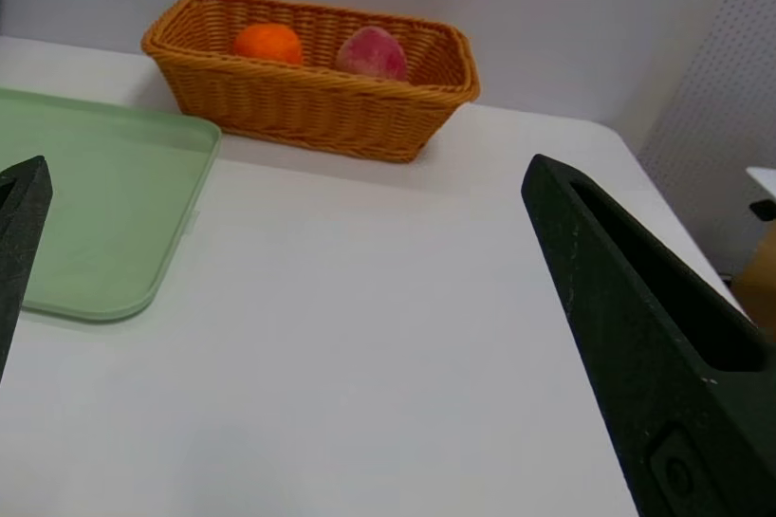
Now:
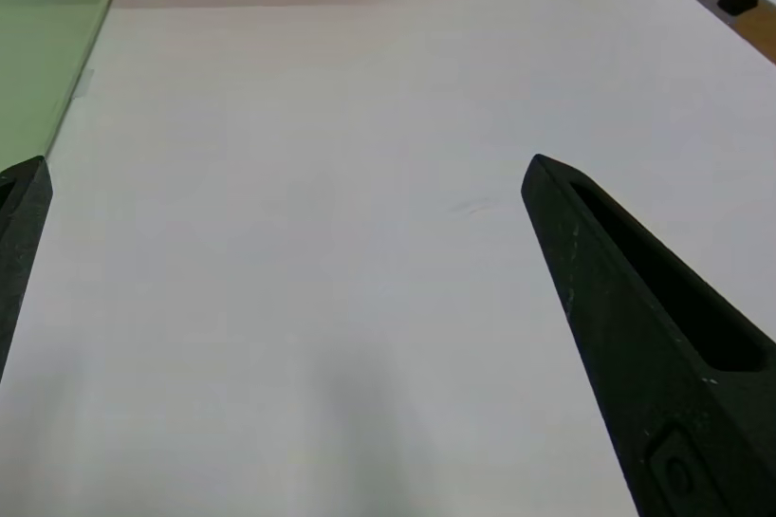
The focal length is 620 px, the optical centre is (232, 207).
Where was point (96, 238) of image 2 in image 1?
[195, 351]
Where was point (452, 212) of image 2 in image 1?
[457, 381]
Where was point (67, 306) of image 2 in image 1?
[172, 400]
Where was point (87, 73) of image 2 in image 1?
[195, 212]
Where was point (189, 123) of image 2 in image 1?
[269, 270]
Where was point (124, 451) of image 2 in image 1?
[205, 511]
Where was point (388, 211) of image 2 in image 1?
[409, 371]
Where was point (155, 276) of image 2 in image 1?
[235, 389]
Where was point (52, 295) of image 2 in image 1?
[162, 389]
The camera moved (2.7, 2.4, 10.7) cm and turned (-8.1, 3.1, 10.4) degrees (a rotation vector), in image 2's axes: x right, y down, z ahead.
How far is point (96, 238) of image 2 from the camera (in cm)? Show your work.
In image 1: (195, 351)
Lens distortion: small
Without the rotation = (195, 351) rotated by (8.1, -3.1, -10.4) degrees = (181, 269)
Parallax in x = 181 − 96 = 85 px
Pixels from centre = 181 − 232 = -51 px
Depth = (focal length × move right − pixels from centre × move ahead) / parallax = (620 × 2.7 − (-51) × 10.7) / 85 = (1674 − (-545.7)) / 85 = 2219.7 / 85 = 26.1 cm
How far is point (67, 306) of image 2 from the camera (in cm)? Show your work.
In image 1: (172, 400)
Lens distortion: small
Without the rotation = (172, 400) rotated by (8.1, -3.1, -10.4) degrees = (168, 319)
Parallax in x = 168 − 67 = 101 px
Pixels from centre = 168 − 232 = -64 px
Depth = (focal length × move right − pixels from centre × move ahead) / parallax = (620 × 2.7 − (-64) × 10.7) / 101 = (1674 − (-684.8)) / 101 = 2358.8 / 101 = 23.4 cm
